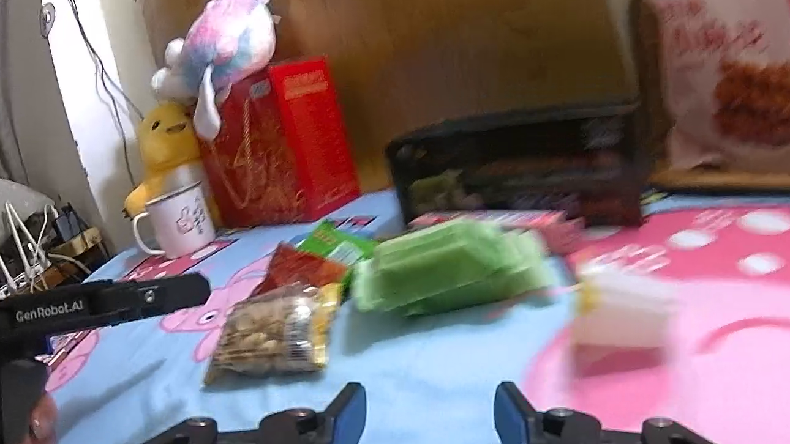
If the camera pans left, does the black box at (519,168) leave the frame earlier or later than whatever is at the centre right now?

earlier

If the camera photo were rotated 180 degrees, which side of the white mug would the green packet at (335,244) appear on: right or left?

left

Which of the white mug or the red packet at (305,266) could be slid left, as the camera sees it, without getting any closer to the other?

the white mug

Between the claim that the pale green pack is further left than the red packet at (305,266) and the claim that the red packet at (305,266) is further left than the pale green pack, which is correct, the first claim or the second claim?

the second claim

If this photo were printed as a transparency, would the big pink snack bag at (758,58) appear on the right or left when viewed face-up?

right

